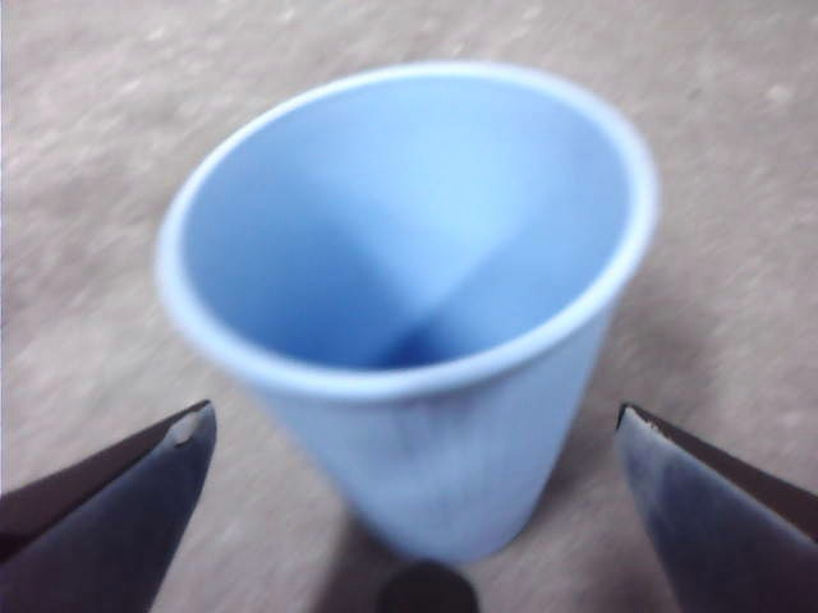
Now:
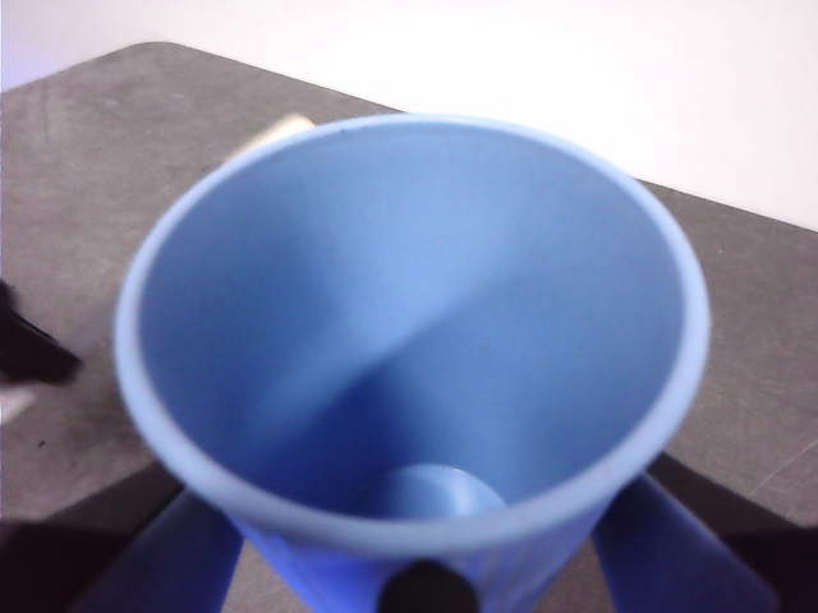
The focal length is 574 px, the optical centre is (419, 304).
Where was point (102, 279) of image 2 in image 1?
out of view
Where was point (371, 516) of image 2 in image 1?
on the gripper
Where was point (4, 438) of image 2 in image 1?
out of view
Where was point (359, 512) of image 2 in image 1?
on the gripper
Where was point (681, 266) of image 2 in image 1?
moved
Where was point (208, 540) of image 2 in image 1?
on the gripper
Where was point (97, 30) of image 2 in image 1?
out of view
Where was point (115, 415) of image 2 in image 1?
out of view
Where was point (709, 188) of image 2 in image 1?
out of view
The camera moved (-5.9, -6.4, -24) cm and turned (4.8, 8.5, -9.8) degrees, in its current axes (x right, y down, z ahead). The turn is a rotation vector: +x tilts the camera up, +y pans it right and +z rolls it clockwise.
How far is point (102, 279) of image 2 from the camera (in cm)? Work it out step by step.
Same point in image 1: out of view, so can't triangulate
Estimated depth: about 52.6 cm
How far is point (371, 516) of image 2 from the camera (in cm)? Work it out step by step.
Same point in image 1: it moves with the camera, so can't triangulate
Estimated depth: about 8.6 cm
